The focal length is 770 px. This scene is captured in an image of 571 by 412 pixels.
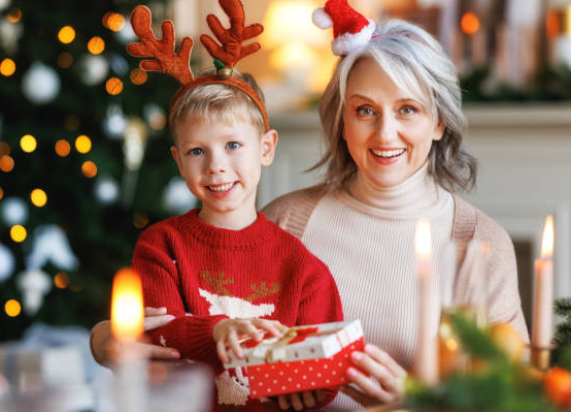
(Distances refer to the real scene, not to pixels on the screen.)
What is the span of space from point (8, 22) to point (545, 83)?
239cm

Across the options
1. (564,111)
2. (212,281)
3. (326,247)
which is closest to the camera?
(212,281)

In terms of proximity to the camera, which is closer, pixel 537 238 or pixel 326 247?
pixel 326 247

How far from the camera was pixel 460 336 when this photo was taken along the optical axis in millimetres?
686

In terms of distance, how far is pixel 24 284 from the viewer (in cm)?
333

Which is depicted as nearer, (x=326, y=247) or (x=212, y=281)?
(x=212, y=281)

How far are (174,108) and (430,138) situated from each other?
55cm

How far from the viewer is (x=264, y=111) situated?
151 cm

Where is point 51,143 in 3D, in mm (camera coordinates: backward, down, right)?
(-3424, -280, -1043)

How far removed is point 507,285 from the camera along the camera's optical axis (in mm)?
1564

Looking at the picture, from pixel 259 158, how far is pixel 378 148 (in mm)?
285

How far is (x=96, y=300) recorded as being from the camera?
3.54 m

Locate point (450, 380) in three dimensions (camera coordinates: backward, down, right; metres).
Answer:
(-0.66, 0.15, 0.14)

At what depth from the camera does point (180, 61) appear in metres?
1.48

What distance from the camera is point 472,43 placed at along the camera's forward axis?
357cm

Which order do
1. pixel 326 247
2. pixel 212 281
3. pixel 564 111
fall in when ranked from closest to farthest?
pixel 212 281, pixel 326 247, pixel 564 111

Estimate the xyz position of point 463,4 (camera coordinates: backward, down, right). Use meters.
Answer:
(-3.59, -0.94, 0.83)

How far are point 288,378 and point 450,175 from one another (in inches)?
30.7

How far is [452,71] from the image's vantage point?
164 centimetres

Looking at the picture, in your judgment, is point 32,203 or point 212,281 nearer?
point 212,281

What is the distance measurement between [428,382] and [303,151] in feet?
10.4

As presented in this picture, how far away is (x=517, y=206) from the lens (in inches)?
135

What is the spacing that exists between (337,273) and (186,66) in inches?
21.2
